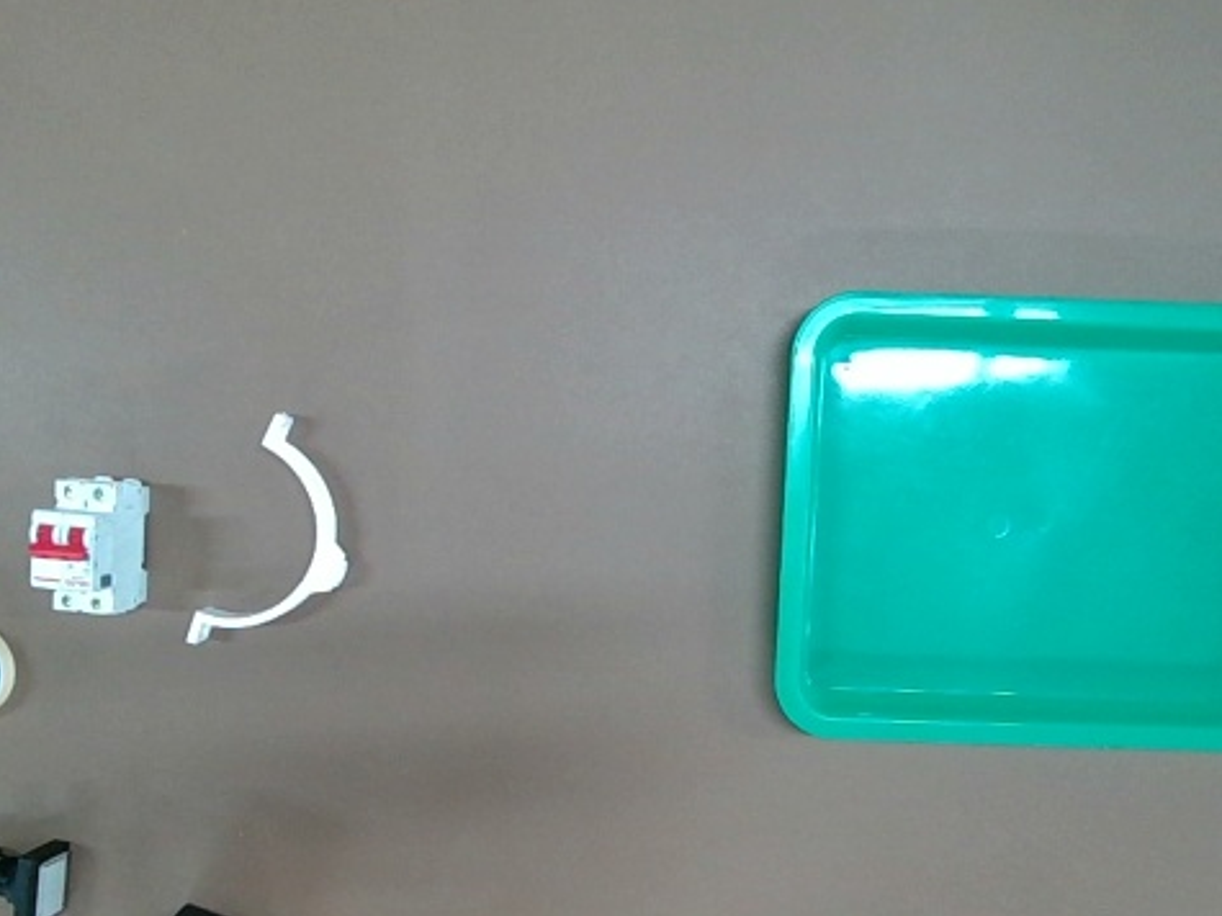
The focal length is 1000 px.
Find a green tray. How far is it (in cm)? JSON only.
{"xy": [1063, 531], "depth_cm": 61.2}
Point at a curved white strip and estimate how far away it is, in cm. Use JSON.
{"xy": [325, 569], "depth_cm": 60.4}
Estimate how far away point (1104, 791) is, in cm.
63.3
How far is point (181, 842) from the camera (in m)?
0.647
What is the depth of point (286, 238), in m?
0.595
